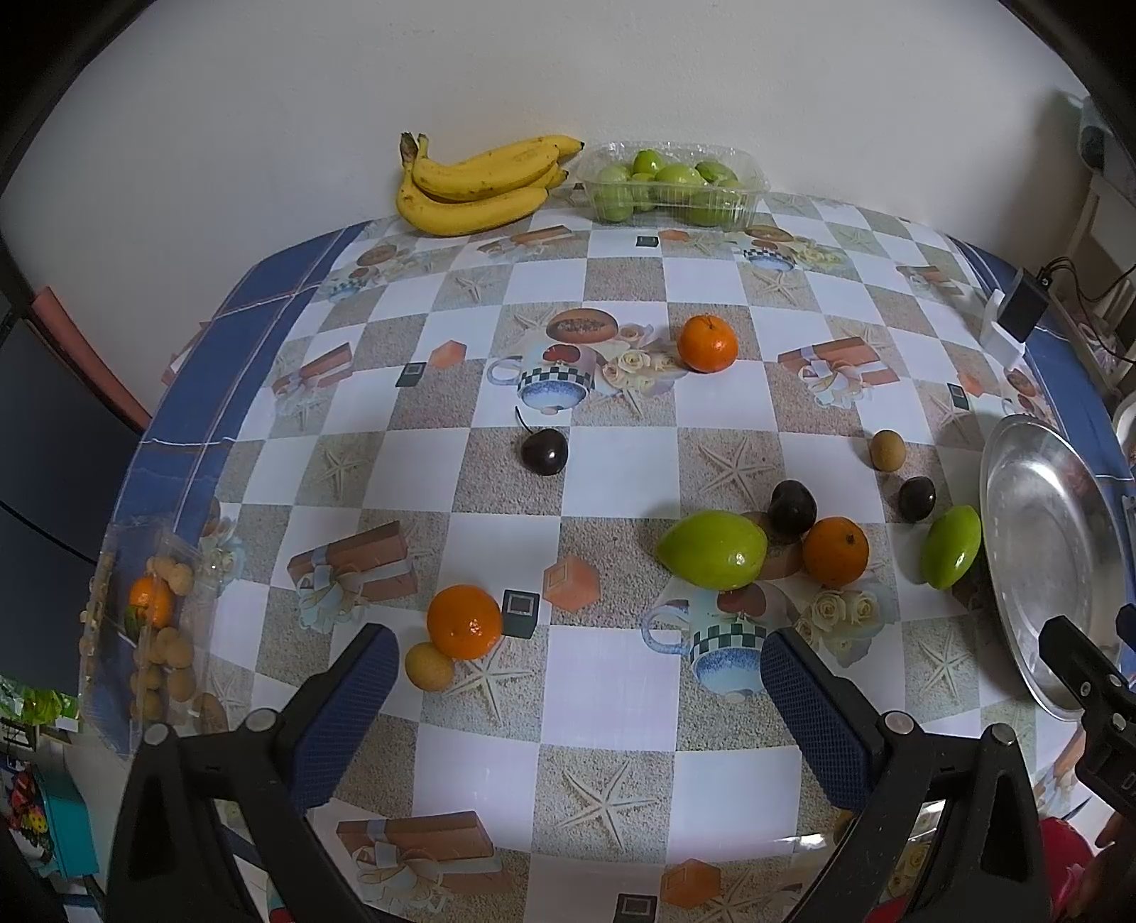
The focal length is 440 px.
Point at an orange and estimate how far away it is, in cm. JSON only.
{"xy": [463, 616], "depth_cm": 19.5}
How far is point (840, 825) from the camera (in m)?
0.148
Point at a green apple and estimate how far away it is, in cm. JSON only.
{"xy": [648, 161], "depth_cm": 37.2}
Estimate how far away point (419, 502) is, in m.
0.261
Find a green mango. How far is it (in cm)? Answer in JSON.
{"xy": [716, 549], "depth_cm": 19.4}
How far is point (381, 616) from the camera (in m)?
0.229
